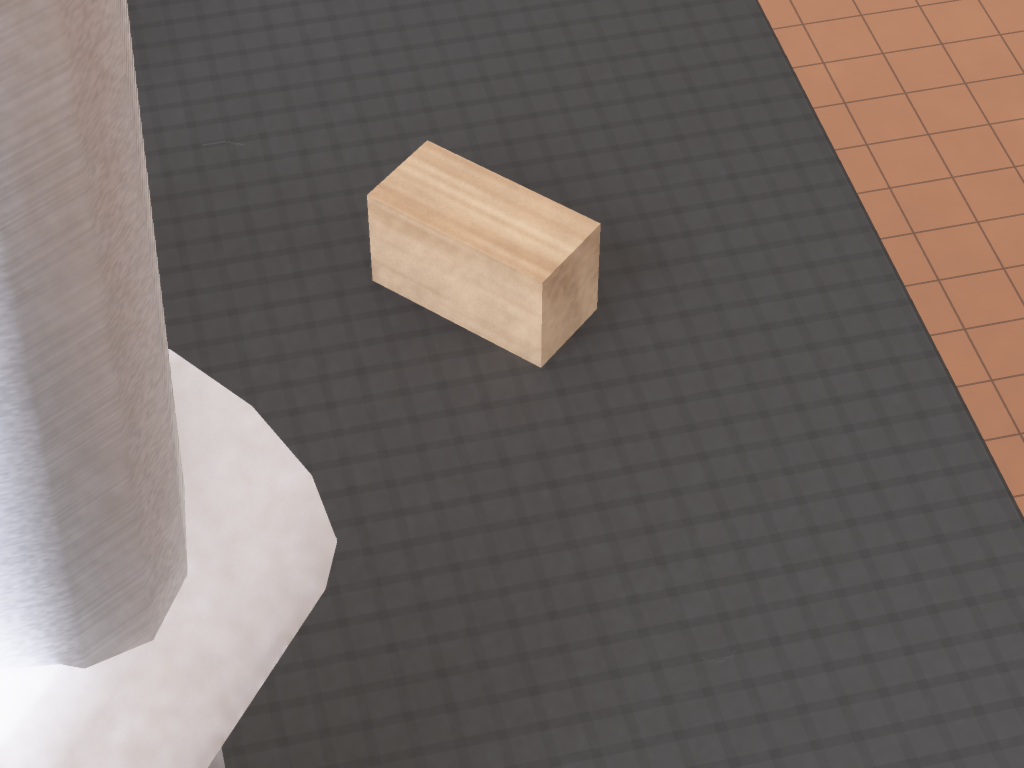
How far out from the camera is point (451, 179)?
621 mm

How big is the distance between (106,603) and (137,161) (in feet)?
0.256

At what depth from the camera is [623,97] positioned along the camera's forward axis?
0.698 m

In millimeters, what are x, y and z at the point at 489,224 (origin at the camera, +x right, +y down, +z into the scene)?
(-6, -45, 609)

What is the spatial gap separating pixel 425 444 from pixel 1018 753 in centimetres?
17.9

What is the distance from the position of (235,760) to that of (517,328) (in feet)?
0.501

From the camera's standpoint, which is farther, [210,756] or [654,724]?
[654,724]

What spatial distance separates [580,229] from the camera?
0.607m

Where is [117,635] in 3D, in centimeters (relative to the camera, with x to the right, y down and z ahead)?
(-6.1, 3.9, 33.6)

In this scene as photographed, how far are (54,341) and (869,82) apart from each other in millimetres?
1756

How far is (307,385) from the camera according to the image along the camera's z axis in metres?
0.614

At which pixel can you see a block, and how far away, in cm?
[484, 252], 60.1 cm

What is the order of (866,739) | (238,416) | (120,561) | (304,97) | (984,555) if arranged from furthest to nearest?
(304,97) > (984,555) > (866,739) > (238,416) > (120,561)

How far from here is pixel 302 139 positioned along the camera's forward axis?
68.4 cm

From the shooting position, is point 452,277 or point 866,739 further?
point 452,277

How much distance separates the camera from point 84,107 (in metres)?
0.262

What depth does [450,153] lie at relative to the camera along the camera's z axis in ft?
2.062

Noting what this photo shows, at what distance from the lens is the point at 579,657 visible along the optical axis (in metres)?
0.551
